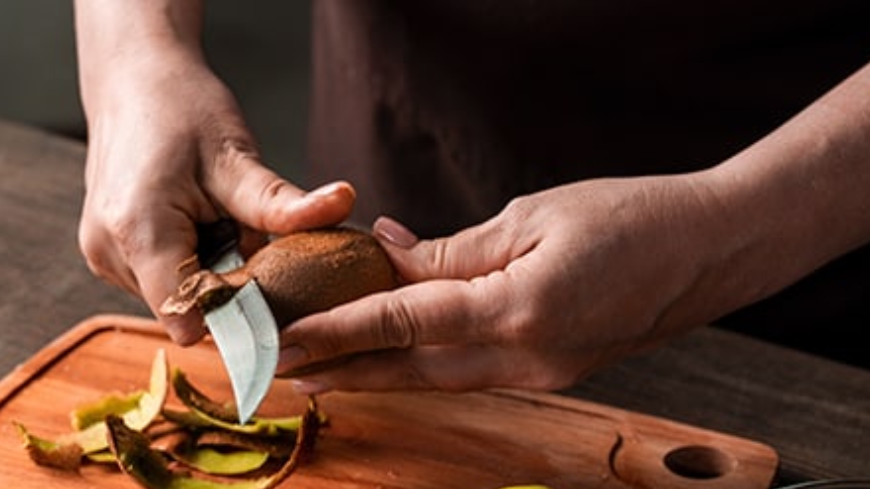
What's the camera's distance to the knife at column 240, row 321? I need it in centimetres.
approximately 112.9 centimetres

